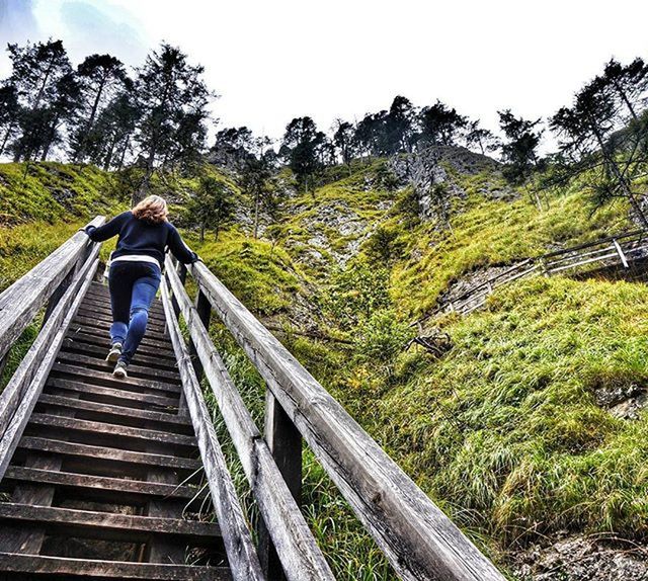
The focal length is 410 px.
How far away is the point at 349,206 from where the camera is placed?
45062mm

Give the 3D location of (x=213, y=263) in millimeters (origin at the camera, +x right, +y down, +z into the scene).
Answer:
(-4144, -1003, 15320)

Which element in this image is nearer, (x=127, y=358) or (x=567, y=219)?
(x=127, y=358)

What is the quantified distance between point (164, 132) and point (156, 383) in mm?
18558

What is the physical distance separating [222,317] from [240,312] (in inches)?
17.2

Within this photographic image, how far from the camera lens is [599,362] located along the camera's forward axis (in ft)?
21.5

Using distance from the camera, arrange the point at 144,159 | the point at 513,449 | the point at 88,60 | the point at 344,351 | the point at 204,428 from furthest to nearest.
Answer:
1. the point at 88,60
2. the point at 144,159
3. the point at 344,351
4. the point at 513,449
5. the point at 204,428

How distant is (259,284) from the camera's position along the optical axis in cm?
1395

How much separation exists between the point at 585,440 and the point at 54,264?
6.03 meters

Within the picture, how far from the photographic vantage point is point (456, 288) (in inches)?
763

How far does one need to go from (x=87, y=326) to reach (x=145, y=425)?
7.84 feet

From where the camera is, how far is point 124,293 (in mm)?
3822

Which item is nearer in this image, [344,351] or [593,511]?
[593,511]

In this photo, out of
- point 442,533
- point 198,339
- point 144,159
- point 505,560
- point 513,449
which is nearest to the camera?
point 442,533

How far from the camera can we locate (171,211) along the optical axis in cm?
3114

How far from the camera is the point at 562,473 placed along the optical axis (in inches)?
179

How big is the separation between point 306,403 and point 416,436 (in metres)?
5.99

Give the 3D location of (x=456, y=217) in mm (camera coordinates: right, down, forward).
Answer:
(10325, -5736, 32031)

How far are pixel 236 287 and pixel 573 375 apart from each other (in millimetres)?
9531

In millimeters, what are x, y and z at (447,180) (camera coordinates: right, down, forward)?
(11939, -10662, 39781)

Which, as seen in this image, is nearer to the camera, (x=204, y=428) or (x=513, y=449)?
(x=204, y=428)

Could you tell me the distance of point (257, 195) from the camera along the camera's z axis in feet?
115

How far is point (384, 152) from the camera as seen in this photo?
74250mm
